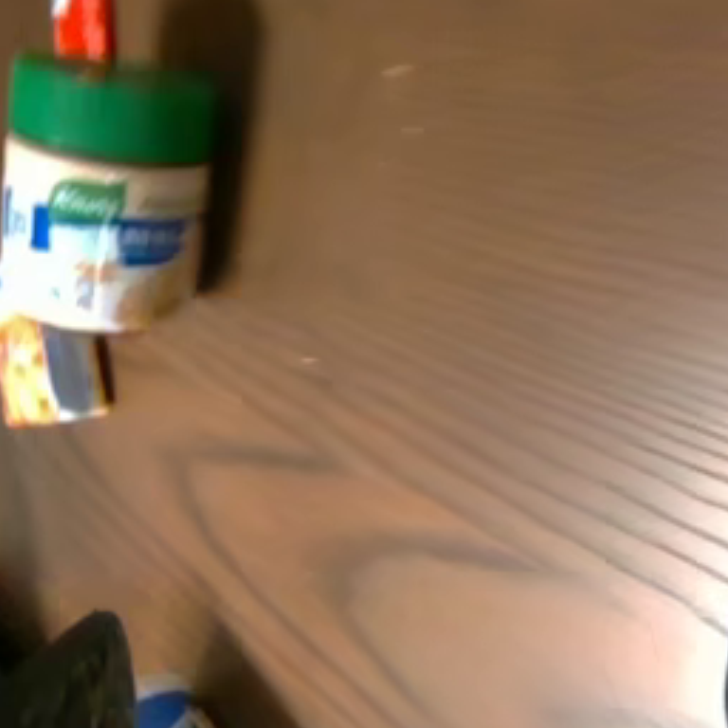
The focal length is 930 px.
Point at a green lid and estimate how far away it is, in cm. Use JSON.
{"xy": [118, 115], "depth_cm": 28.3}
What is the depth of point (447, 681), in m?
0.288
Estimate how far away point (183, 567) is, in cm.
38.7
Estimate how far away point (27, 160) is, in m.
0.290
